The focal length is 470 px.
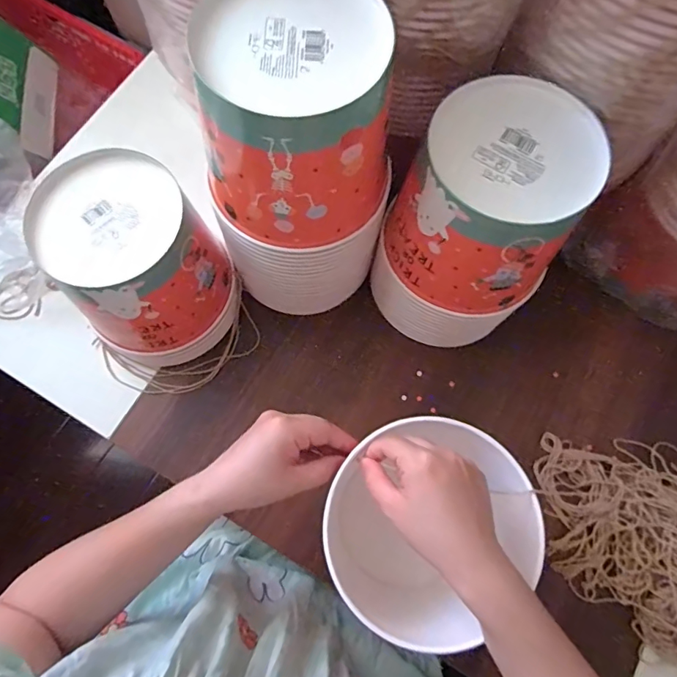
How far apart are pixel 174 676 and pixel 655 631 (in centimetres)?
43.9

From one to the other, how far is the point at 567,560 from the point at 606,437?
13.5 centimetres

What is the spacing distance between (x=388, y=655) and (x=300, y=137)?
1.578ft

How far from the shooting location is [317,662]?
0.371m

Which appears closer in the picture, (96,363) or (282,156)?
(282,156)

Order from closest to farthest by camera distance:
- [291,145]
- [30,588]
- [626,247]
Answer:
[291,145]
[30,588]
[626,247]

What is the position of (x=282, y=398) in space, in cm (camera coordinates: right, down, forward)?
(-6.3, 6.7, 51.6)

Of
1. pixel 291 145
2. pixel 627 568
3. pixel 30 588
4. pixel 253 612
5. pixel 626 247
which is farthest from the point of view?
pixel 626 247

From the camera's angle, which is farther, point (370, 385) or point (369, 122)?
point (370, 385)

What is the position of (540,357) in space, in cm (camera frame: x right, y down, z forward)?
(22.9, 2.2, 54.1)

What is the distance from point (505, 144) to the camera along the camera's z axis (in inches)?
14.11

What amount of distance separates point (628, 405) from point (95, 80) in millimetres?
1053

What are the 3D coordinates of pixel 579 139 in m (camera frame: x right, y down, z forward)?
(0.178, -0.147, 0.356)

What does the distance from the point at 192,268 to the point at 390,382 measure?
243 mm

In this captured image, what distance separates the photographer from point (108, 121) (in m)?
0.605

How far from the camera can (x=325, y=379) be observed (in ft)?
1.721

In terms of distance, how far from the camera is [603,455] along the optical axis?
1.632 feet

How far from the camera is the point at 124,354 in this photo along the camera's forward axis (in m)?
0.508

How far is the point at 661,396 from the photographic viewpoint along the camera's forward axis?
0.535m

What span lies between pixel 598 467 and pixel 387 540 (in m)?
0.230

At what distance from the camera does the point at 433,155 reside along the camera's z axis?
344 millimetres

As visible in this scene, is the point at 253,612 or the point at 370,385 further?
the point at 370,385

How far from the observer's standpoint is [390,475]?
0.356 metres
